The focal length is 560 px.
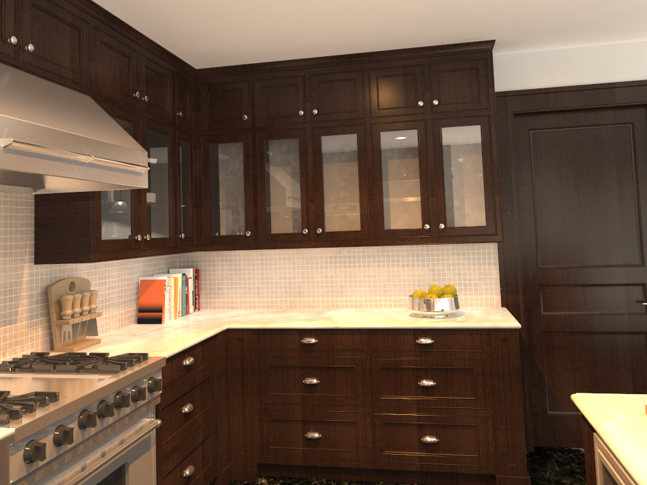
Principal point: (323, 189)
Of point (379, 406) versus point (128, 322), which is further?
point (128, 322)

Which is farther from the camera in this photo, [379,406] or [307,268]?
[307,268]

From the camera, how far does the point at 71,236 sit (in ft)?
8.61

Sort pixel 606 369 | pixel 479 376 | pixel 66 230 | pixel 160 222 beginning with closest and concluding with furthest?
pixel 66 230
pixel 479 376
pixel 160 222
pixel 606 369

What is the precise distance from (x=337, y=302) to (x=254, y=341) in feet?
2.44

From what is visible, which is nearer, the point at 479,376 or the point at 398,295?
the point at 479,376

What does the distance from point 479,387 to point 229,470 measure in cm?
153

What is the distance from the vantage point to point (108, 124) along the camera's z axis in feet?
8.16

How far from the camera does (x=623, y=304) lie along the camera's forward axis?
3.59 meters

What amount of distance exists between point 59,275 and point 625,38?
3603mm

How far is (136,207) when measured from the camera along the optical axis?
3022 mm

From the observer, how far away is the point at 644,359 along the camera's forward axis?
11.6 ft

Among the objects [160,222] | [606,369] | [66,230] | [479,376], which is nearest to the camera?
[66,230]

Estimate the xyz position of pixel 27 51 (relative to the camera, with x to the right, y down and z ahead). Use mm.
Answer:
(-1196, -559, 2255)

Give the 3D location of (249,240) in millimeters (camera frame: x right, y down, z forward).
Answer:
(-493, 336, 3706)

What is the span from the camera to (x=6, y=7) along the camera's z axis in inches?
84.7

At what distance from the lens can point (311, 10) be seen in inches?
114

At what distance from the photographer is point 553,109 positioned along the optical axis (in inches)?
144

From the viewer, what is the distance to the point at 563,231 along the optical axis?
12.1 feet

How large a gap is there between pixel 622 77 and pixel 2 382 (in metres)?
3.78

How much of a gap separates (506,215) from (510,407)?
122 cm

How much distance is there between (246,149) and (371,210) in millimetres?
937

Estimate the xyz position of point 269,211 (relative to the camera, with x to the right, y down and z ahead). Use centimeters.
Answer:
(-36, 15, 369)
